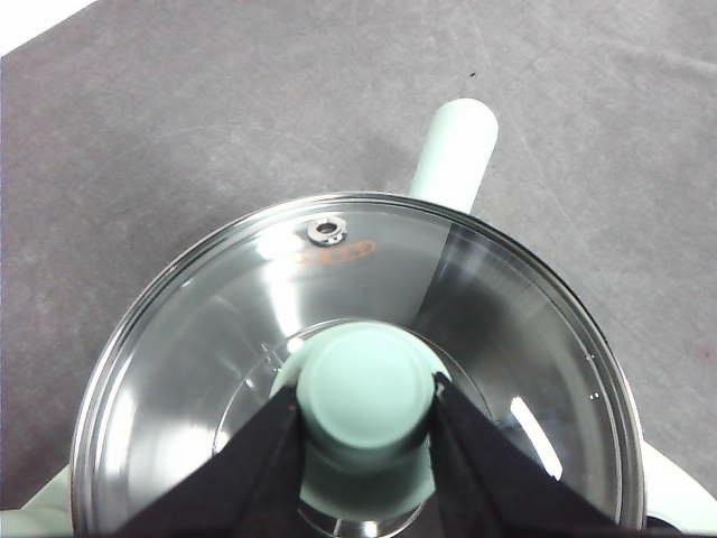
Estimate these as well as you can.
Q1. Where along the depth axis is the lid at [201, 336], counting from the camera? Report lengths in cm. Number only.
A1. 16.8

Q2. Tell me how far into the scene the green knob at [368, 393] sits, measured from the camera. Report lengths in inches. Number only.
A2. 4.2

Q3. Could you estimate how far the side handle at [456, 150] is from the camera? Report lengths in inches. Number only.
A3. 8.8

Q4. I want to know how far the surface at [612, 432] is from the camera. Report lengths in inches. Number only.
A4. 6.0

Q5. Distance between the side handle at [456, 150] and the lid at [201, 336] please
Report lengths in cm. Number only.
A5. 13.1

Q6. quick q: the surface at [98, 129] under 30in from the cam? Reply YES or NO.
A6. YES

